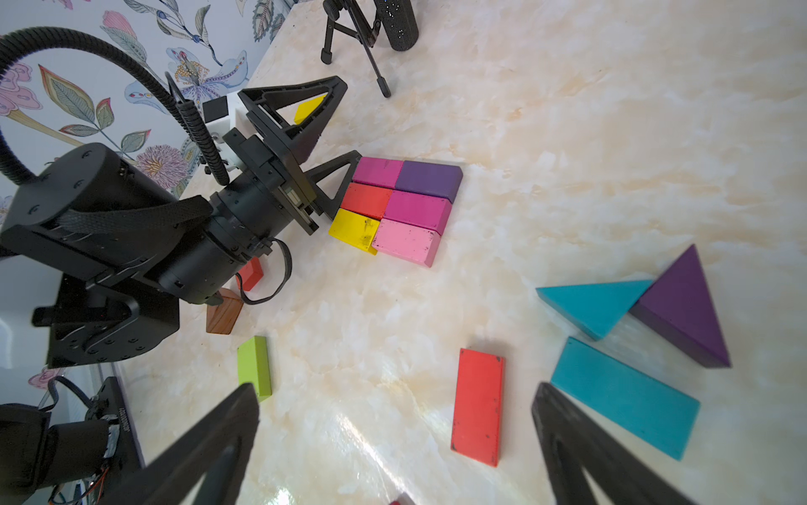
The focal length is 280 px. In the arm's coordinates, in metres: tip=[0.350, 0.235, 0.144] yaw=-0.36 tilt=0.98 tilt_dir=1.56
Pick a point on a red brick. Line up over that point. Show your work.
Red brick: at (478, 407)
Where the gripper would land: (475, 393)
Offset right in the picture: about 0.001 m
Offset up in the picture: about -0.007 m
Picture right, in the arm's axes = (cos(yaw), sin(yaw)) = (cos(-0.36), sin(-0.36)) = (0.936, -0.352)
Picture up, in the arm's axes = (-sin(yaw), cos(yaw)) = (0.352, 0.936)
Move = offset right * picture right + offset up * picture up = 0.001 * (0.936, -0.352) + (-0.007) * (0.352, 0.936) = (-0.002, -0.007) m
Goal = tip + move = (0.350, 0.235) + (-0.002, -0.007) = (0.348, 0.228) m
Length of the move = sqrt((-0.002)^2 + (-0.007)^2) = 0.007 m
Lined up before the move (within 0.02 m)? 0.007 < 0.02, so yes
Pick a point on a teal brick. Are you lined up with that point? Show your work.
Teal brick: at (625, 396)
Where the gripper would land: (475, 393)
Offset right in the picture: about 0.081 m
Offset up in the picture: about 0.000 m
Picture right, in the arm's axes = (cos(yaw), sin(yaw)) = (cos(-0.36), sin(-0.36)) = (0.936, -0.352)
Picture up, in the arm's axes = (-sin(yaw), cos(yaw)) = (0.352, 0.936)
Move = offset right * picture right + offset up * picture up = 0.081 * (0.936, -0.352) + 0.000 * (0.352, 0.936) = (0.076, -0.029) m
Goal = tip + move = (0.350, 0.235) + (0.076, -0.029) = (0.426, 0.206) m
Length of the move = sqrt(0.076^2 + (-0.029)^2) = 0.081 m
Lined up (within 0.02 m)? 0.081 >= 0.02, so no
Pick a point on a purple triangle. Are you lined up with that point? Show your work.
Purple triangle: at (684, 306)
Where the gripper would land: (475, 393)
Offset right in the picture: about 0.114 m
Offset up in the picture: about 0.040 m
Picture right, in the arm's axes = (cos(yaw), sin(yaw)) = (cos(-0.36), sin(-0.36)) = (0.936, -0.352)
Picture up, in the arm's axes = (-sin(yaw), cos(yaw)) = (0.352, 0.936)
Move = offset right * picture right + offset up * picture up = 0.114 * (0.936, -0.352) + 0.040 * (0.352, 0.936) = (0.121, -0.003) m
Goal = tip + move = (0.350, 0.235) + (0.121, -0.003) = (0.471, 0.232) m
Length of the move = sqrt(0.121^2 + (-0.003)^2) = 0.121 m
Lined up (within 0.02 m)? 0.121 >= 0.02, so no
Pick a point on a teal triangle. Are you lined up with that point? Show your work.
Teal triangle: at (593, 304)
Where the gripper would land: (475, 393)
Offset right in the picture: about 0.077 m
Offset up in the picture: about 0.045 m
Picture right, in the arm's axes = (cos(yaw), sin(yaw)) = (cos(-0.36), sin(-0.36)) = (0.936, -0.352)
Picture up, in the arm's axes = (-sin(yaw), cos(yaw)) = (0.352, 0.936)
Move = offset right * picture right + offset up * picture up = 0.077 * (0.936, -0.352) + 0.045 * (0.352, 0.936) = (0.088, 0.015) m
Goal = tip + move = (0.350, 0.235) + (0.088, 0.015) = (0.438, 0.250) m
Length of the move = sqrt(0.088^2 + 0.015^2) = 0.089 m
Lined up (within 0.02 m)? 0.089 >= 0.02, so no
